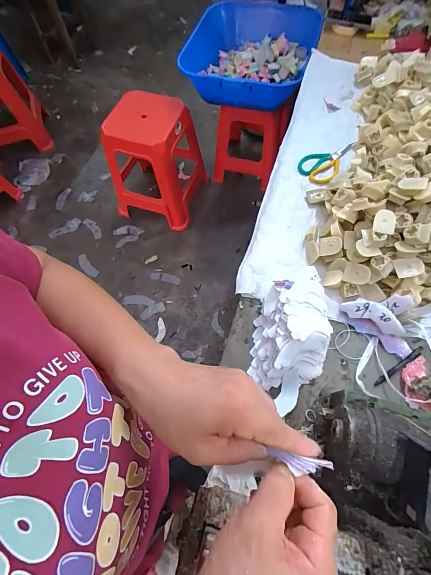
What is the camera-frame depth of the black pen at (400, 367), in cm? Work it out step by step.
Edges: (374, 386), (422, 348)
Physical size across the view ≈ 12.2 cm
Size in pixels = √((422 - 374)² + (386 - 348)²) = 61 px
Focal length ≈ 290 px
Depth = focal length × physical size / size in pixels = 290 × 12.2 / 61 = 58.0 cm
